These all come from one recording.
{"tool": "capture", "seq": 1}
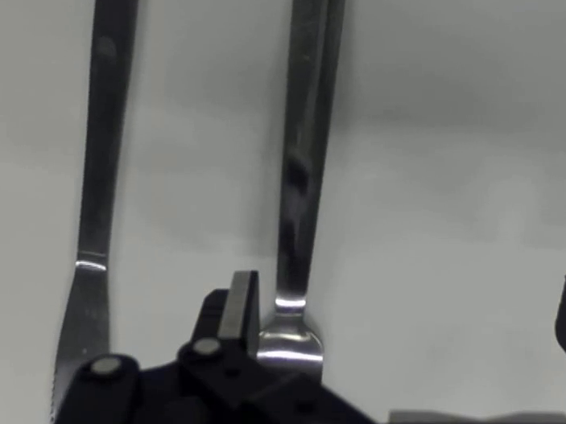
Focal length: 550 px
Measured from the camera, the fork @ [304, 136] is 6.6 inches away.
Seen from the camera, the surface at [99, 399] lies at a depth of 3.9 inches.
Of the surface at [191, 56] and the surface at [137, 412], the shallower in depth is the surface at [137, 412].
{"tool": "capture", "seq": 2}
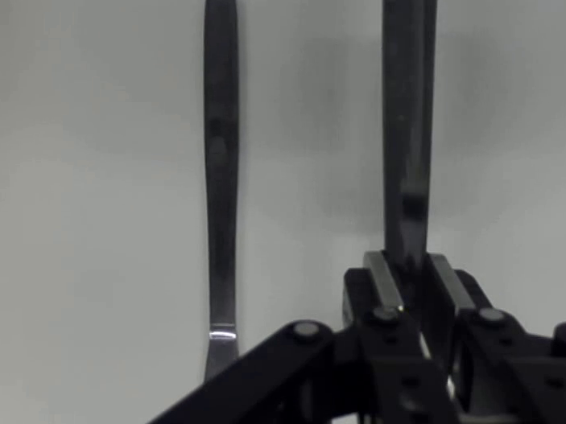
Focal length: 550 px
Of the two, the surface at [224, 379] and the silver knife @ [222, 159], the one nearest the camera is the surface at [224, 379].
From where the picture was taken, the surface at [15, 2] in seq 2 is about 7.1 inches away.
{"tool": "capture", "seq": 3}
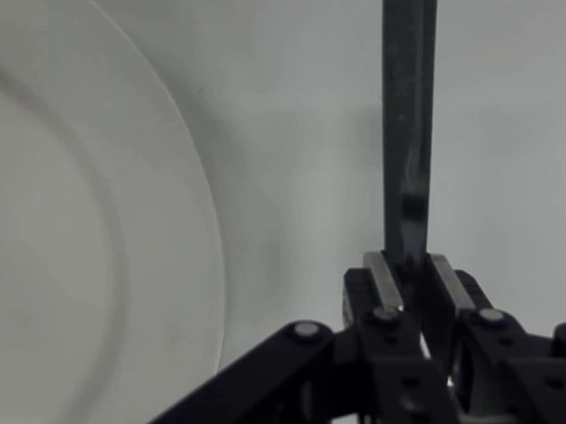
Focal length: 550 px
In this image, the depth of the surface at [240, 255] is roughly 8.4 inches.
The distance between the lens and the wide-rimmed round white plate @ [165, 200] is 7.7 inches.
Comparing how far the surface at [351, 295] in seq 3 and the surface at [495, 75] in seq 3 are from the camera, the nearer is the surface at [351, 295] in seq 3.
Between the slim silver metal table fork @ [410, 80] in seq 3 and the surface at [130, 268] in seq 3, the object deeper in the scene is the surface at [130, 268] in seq 3.
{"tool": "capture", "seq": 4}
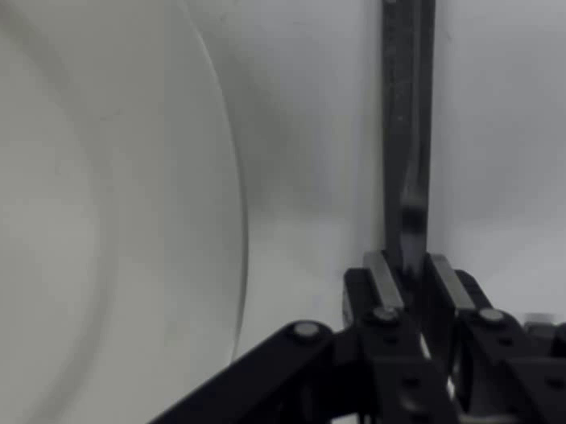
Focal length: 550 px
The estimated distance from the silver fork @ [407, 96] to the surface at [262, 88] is 1.7 inches.
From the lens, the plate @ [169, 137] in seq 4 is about 6.0 inches away.
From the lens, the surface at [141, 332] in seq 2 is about 7.7 inches away.
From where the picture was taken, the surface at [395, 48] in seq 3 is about 6.3 inches away.
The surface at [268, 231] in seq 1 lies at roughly 6.8 inches from the camera.
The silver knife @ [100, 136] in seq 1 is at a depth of 6.6 inches.
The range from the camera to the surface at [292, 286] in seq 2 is 7.6 inches.
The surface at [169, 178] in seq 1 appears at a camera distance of 6.7 inches.
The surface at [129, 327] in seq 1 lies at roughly 7.0 inches from the camera.
